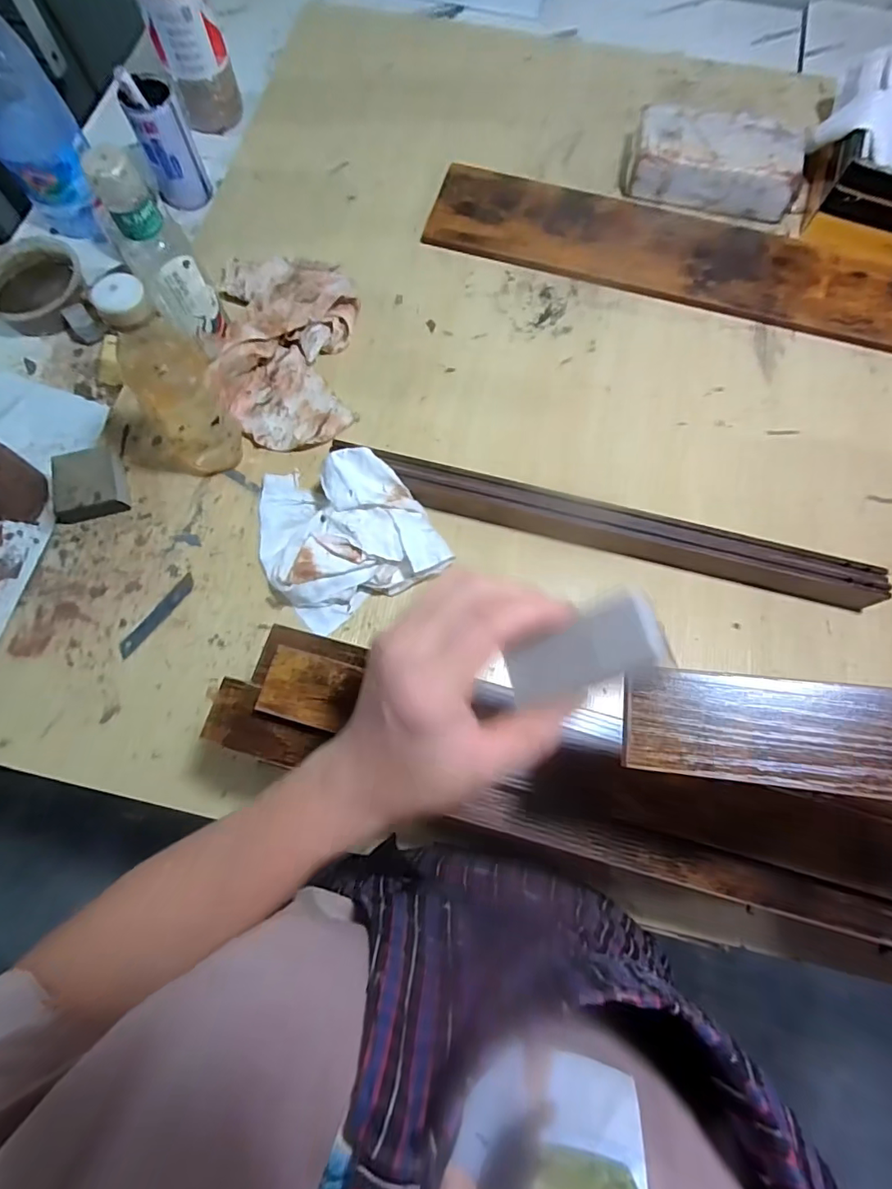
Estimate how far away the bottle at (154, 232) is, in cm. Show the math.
Opposite edges: (100, 145), (208, 343)
True span: about 22.4 cm
Apparent span = sqrt((208 - 100)^2 + (343 - 145)^2) = 226 px
Focal length: about 530 px
Depth = focal length * true span / apparent span = 530 * 22.4 / 226 = 52.5 cm
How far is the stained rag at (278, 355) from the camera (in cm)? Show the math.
Opposite edges: (284, 258), (284, 452)
True span: about 22.4 cm
Apparent span = 452 - 258 = 194 px
Depth = focal length * true span / apparent span = 530 * 22.4 / 194 = 61.2 cm
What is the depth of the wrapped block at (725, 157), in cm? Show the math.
Opposite edges: (631, 150), (802, 179)
True span: about 22.6 cm
Apparent span = sqrt((802 - 631)^2 + (179 - 150)^2) = 173 px
Depth = focal length * true span / apparent span = 530 * 22.6 / 173 = 69.2 cm
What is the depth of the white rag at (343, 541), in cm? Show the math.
Opposite edges: (265, 578), (410, 493)
True span: about 17.0 cm
Apparent span = sqrt((410 - 265)^2 + (578 - 493)^2) = 168 px
Depth = focal length * true span / apparent span = 530 * 17.0 / 168 = 53.6 cm
